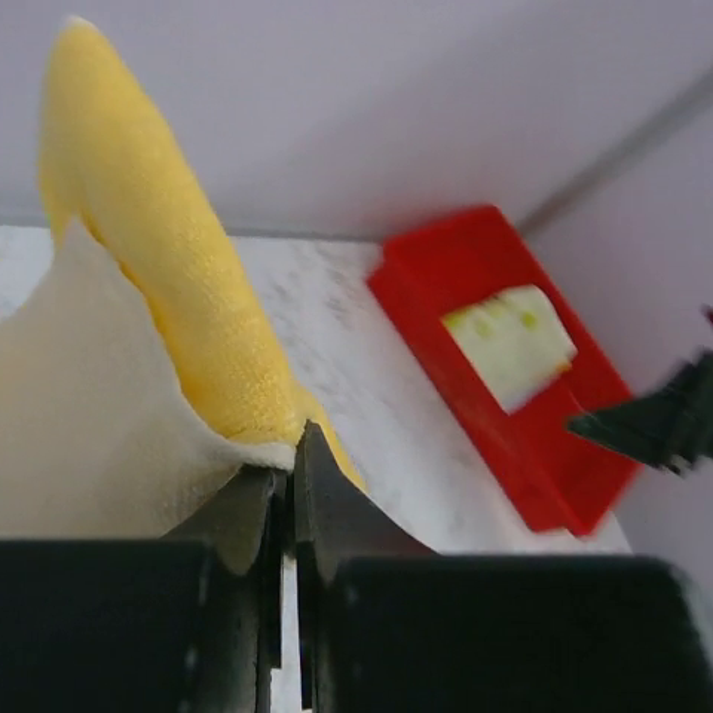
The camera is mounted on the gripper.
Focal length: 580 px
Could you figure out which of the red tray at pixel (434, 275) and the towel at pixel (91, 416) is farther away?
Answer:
The red tray
